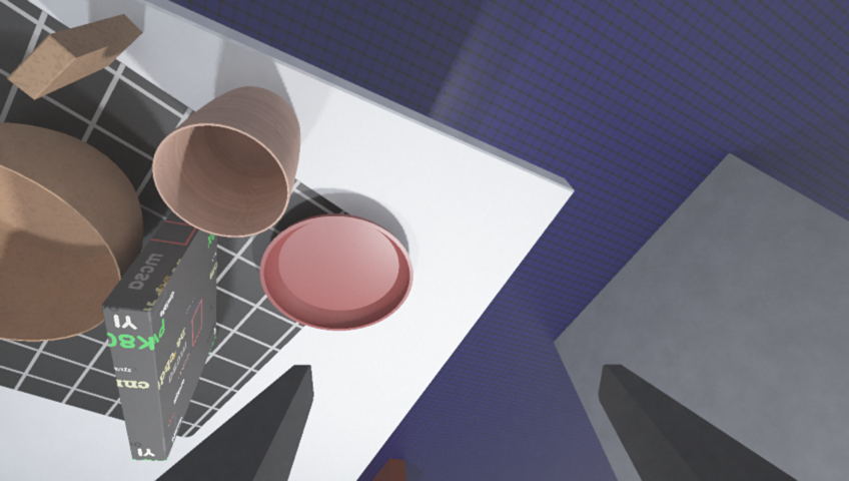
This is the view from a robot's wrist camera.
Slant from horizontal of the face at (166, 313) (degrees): 90
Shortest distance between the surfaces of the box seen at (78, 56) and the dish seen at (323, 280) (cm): 16.8
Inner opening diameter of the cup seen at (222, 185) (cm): 7.6
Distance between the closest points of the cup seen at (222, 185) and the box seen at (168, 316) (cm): 4.1
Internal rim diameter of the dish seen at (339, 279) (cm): 14.0
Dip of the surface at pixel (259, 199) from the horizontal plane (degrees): 87
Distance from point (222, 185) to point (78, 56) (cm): 11.1
